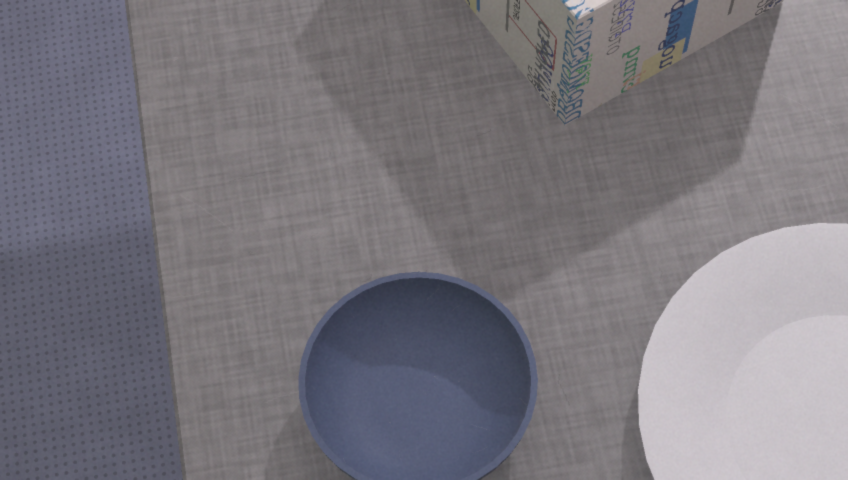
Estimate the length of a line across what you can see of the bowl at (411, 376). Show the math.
Physical size ≈ 10.7 cm
Edges: (299, 376), (537, 376)
Size in the image = 537 - 299 = 238 px
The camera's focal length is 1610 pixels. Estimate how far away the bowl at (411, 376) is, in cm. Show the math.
Distance from the camera = focal length × physical size / size in the image = 1610 × 10.7 / 238 = 72.4 cm
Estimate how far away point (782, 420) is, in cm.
74.4
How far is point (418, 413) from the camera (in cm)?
74.9
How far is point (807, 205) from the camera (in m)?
0.800
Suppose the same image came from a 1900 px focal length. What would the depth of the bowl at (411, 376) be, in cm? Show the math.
Distance from the camera = focal length × physical size / size in the image = 1900 × 10.7 / 238 = 85.4 cm
